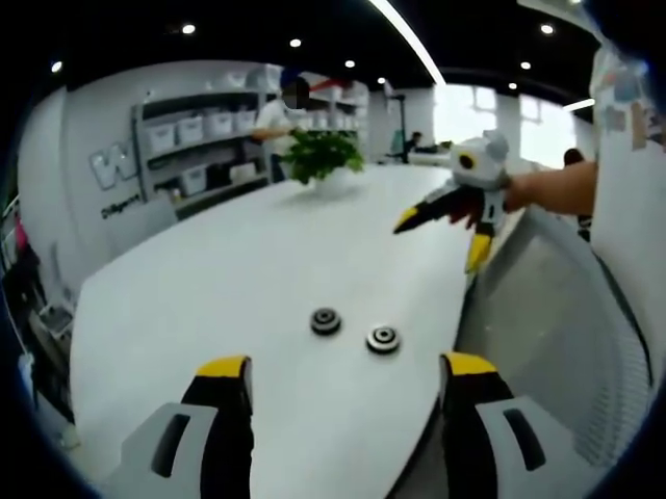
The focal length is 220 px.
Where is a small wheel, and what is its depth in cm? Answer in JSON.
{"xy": [325, 321], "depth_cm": 29.1}
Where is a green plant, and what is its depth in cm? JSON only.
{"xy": [317, 153], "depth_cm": 80.8}
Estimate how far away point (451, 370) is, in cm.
8.5
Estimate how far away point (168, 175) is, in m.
1.797
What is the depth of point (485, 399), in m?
0.057
